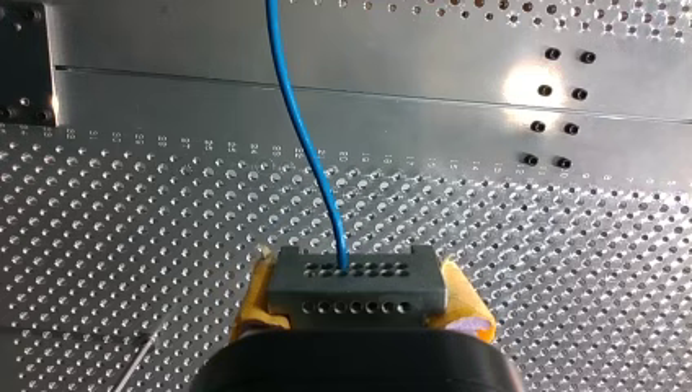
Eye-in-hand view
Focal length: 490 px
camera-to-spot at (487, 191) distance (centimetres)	44.9
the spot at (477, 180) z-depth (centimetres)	44.6
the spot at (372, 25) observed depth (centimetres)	40.4
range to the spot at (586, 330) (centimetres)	49.6
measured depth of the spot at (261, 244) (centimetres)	46.3
